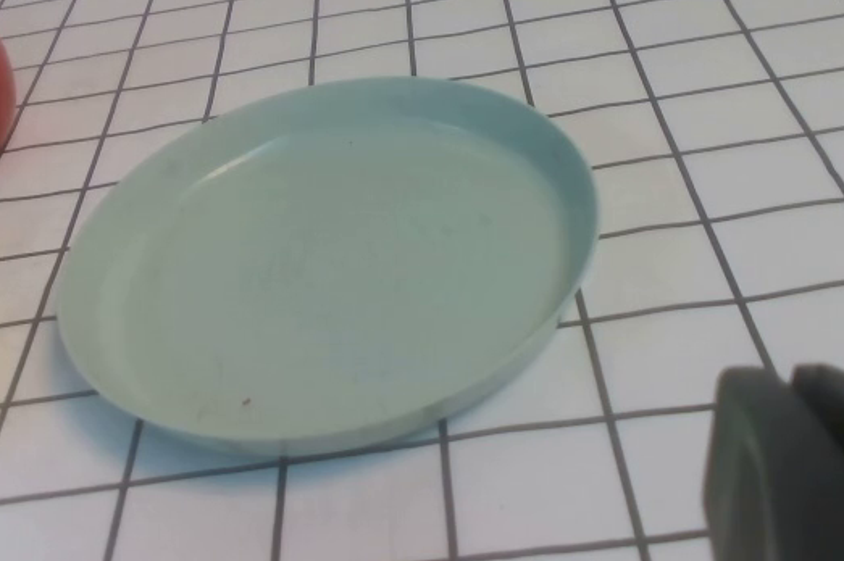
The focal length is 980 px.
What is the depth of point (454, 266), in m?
0.360
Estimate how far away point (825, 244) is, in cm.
34.5
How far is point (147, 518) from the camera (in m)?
0.305
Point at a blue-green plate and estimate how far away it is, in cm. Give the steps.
Pixel: (328, 258)
Endpoints: (59, 330), (597, 206)
Size in pixels = √((597 − 59)² + (330 − 206)²) = 552 px
Physical size ≈ 19.6 cm
Distance = focal length × physical size ÷ size in pixels = 980 × 19.6 ÷ 552 = 34.8 cm
